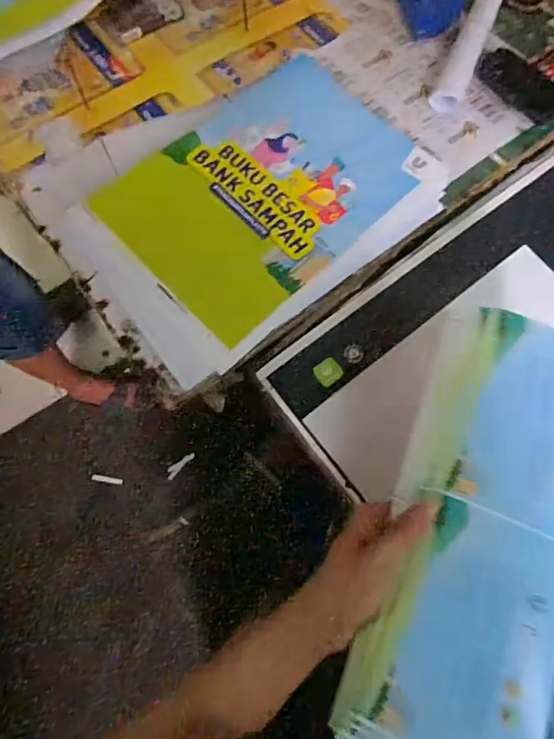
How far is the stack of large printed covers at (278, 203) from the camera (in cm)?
52.6
